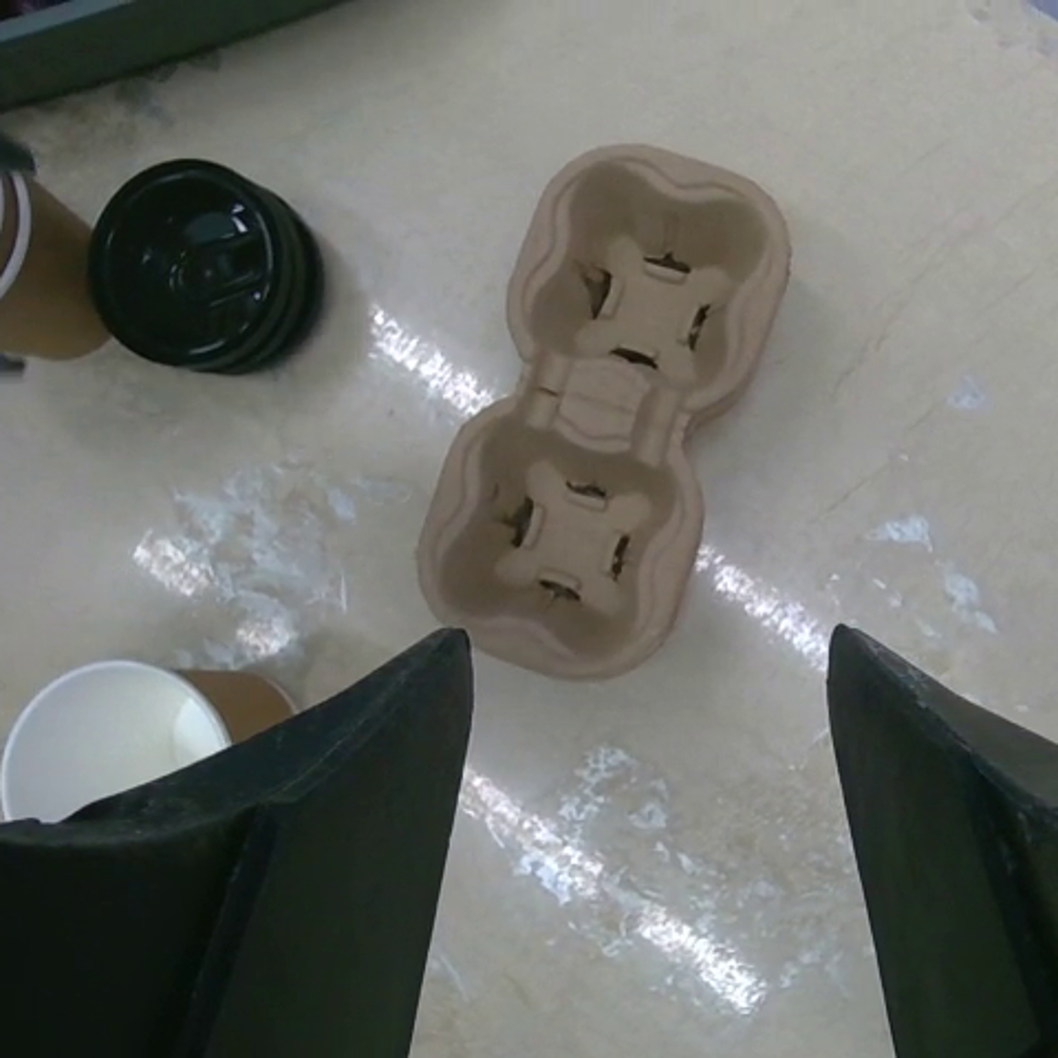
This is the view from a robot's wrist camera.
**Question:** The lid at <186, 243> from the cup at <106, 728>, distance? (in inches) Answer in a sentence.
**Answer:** A straight line from the lid at <186, 243> to the cup at <106, 728> would be 8.5 inches long.

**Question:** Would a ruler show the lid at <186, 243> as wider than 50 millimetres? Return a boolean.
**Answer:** True

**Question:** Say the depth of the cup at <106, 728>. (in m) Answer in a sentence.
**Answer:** In camera coordinates, the cup at <106, 728> has a depth of 0.370 metres.

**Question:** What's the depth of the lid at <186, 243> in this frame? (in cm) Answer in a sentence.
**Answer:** The z-distance from the camera to the lid at <186, 243> is 38.5 centimetres.

